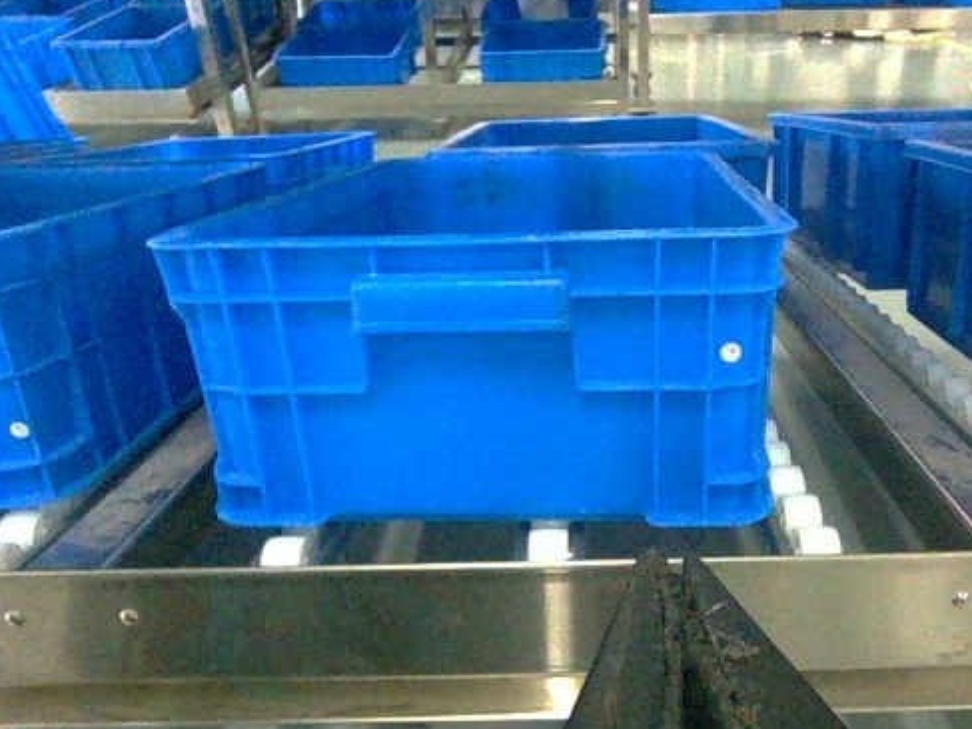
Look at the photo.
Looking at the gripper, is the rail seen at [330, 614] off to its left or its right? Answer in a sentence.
The rail seen at [330, 614] is positioned to the gripper's left.
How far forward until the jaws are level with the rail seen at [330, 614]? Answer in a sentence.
In the gripper's forward direction, the gap from the tips to the rail seen at [330, 614] measures 20.6 cm.
